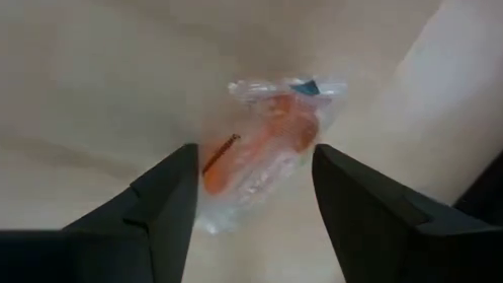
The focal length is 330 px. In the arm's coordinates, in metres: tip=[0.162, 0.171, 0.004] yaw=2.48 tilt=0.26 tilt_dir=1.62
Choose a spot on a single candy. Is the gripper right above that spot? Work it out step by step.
Single candy: pixel (262, 146)
Spot straight below the gripper: (255, 142)
Offset right in the image ~ 0.002 m
Offset up in the image ~ -0.002 m
Image right, in the arm's axes = (cos(yaw), sin(yaw)) = (cos(2.48), sin(2.48)) = (-0.789, 0.614)
Image up, in the arm's axes = (-sin(yaw), cos(yaw)) = (-0.614, -0.789)
Move = offset right * image right + offset up * image up = 0.002 * (-0.789, 0.614) + (-0.002) * (-0.614, -0.789) = (0.000, 0.003) m
Goal = tip + move = (0.162, 0.171) + (0.000, 0.003) = (0.162, 0.174) m
Length of the move = sqrt(0.000**2 + 0.003**2) = 0.003 m
Lined up (within 0.02 m)? 0.003 < 0.02, so yes
